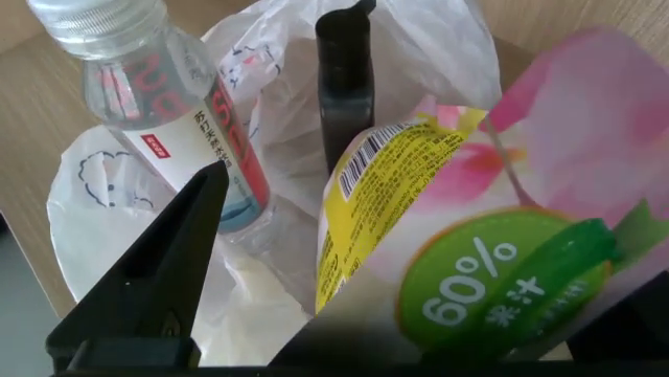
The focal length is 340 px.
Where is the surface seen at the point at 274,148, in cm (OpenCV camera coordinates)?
(-5.1, -3.5, 30.5)

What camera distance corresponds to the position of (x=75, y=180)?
219mm

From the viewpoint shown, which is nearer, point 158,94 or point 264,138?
point 158,94

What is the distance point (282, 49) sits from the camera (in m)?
0.235

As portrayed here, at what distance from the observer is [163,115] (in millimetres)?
134

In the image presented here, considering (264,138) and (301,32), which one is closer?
(301,32)

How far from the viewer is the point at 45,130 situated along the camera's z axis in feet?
1.071

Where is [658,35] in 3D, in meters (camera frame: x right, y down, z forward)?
(0.259, -0.120, 0.265)

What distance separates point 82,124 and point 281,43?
0.231 meters

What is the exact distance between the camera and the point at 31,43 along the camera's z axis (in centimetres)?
39.3

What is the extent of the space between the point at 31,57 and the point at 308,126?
0.339 metres

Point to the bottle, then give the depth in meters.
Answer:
(157, 115), 0.133 meters

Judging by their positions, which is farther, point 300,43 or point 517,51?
point 517,51

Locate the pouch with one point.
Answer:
(471,241)

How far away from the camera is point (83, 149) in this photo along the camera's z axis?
22.6 centimetres

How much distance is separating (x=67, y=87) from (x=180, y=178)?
0.296m

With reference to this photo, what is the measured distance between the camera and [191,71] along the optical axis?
13.9 centimetres

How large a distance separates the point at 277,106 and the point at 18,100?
0.934 ft

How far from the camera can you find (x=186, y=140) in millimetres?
147
